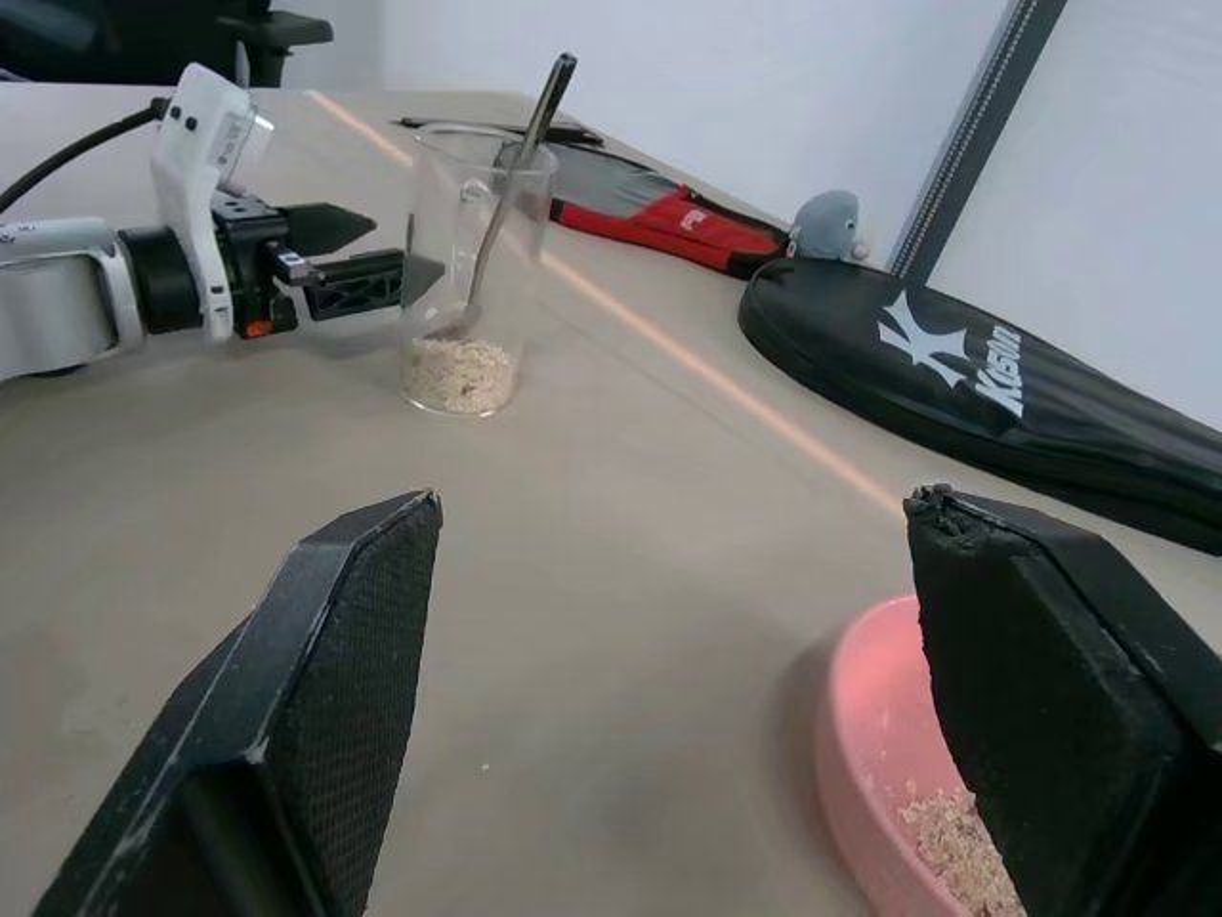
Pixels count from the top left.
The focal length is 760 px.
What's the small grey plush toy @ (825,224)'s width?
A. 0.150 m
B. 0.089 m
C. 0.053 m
C
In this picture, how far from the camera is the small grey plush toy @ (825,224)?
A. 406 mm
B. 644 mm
B
